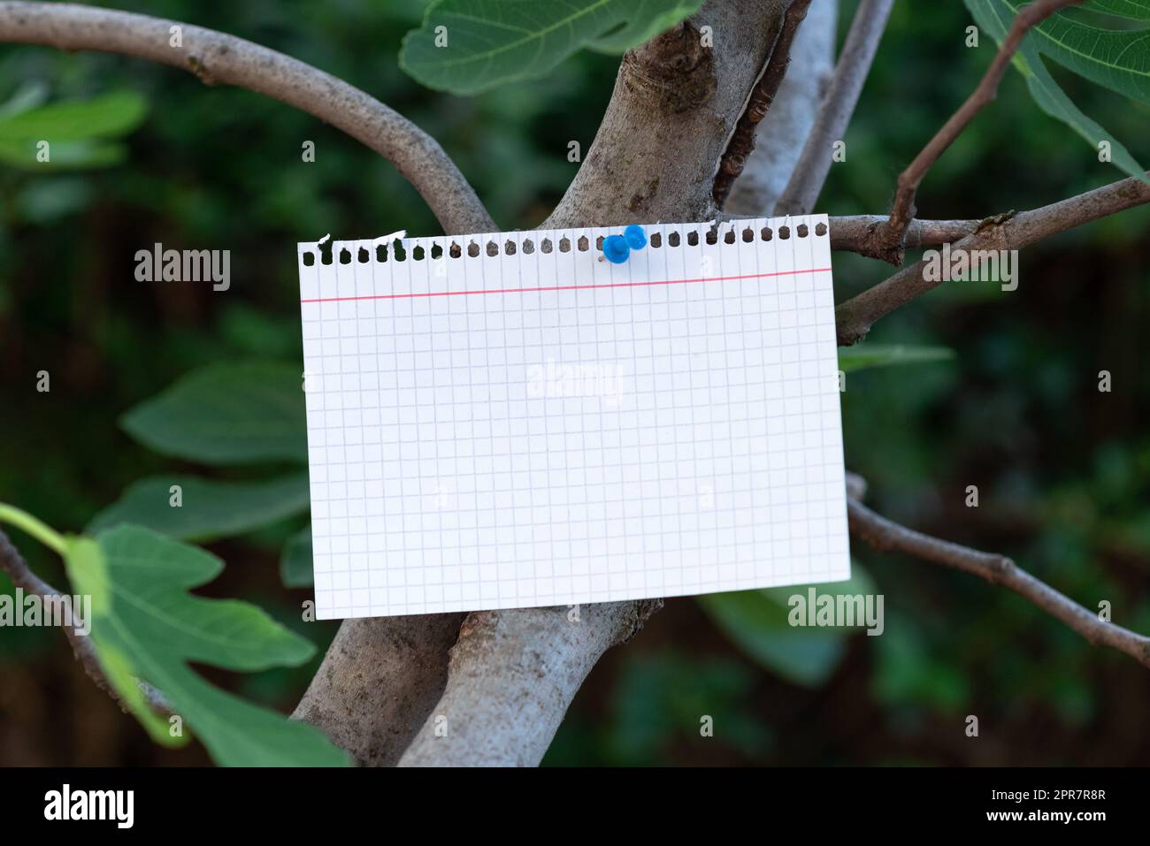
Query: the camera and the white paper note less than 20 centimeters apart? True or false?
Result: false
Query: Looking at this photo, what's the depth of the green leaf located at (182, 638)? A rough figure will do.
Result: 41 centimeters
Query: Depth reading at the point at (355, 525)? A rough figure will do.
Result: 47 centimeters
